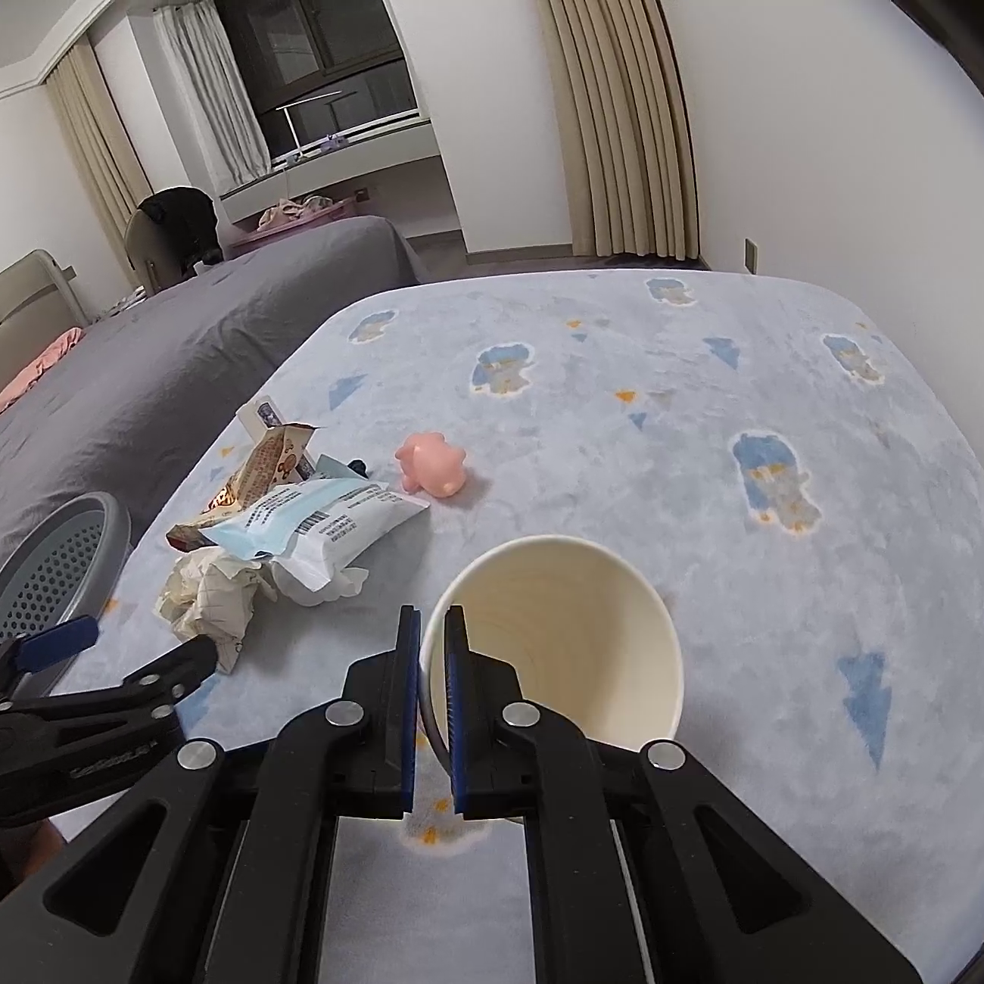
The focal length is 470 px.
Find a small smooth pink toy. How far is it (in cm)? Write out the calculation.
Pixel: (431, 466)
Edge pixels: (400, 465), (462, 465)
Apparent size = 462 - 400 = 62 px
Actual size ~ 3.8 cm
Distance from the camera = focal length * actual size / apparent size = 470 * 3.8 / 62 = 28.8 cm
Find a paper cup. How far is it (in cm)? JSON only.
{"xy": [586, 633], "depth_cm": 13.4}
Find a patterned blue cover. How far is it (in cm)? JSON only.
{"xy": [734, 432], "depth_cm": 25.8}
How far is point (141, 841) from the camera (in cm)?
4.6
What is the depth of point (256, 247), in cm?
212.3
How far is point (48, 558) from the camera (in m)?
0.423
